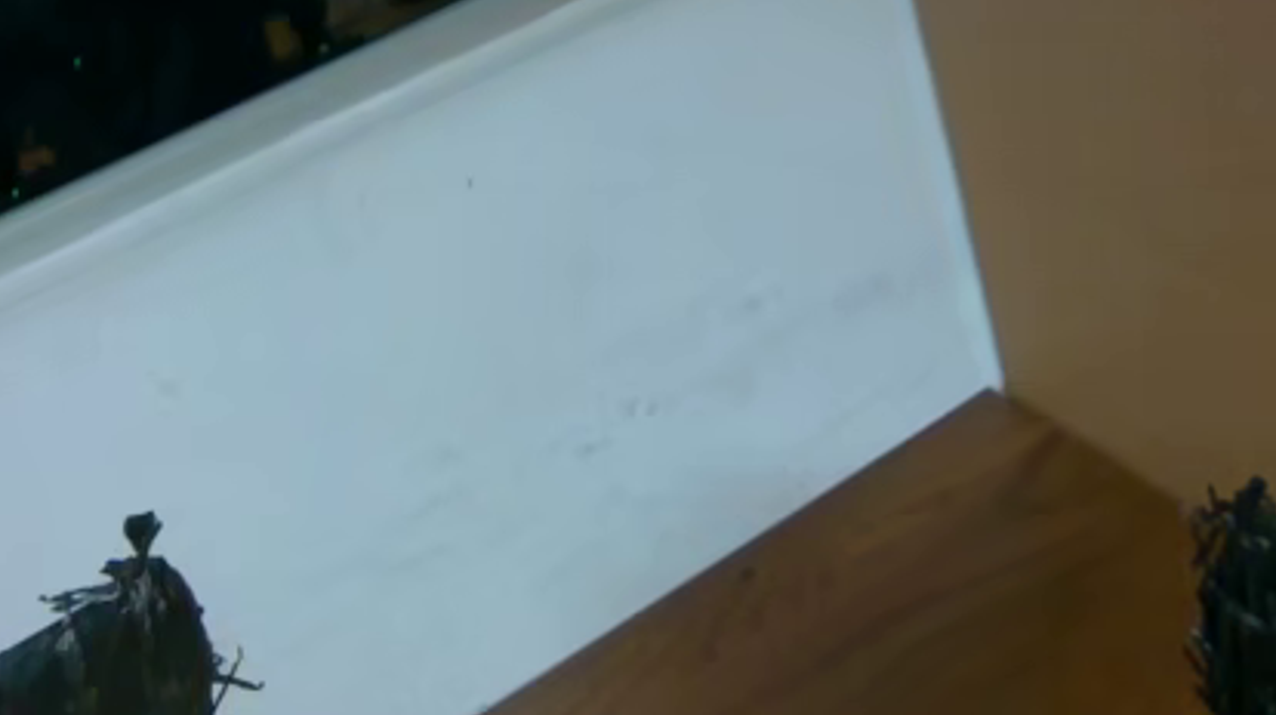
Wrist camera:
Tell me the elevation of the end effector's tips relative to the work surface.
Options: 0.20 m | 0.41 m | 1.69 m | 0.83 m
0.41 m

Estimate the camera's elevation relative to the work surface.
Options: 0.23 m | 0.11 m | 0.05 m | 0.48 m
0.48 m

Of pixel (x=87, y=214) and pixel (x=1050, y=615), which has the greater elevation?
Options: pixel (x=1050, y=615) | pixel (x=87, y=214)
pixel (x=87, y=214)

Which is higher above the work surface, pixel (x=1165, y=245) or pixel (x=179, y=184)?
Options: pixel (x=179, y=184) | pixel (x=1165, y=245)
pixel (x=179, y=184)

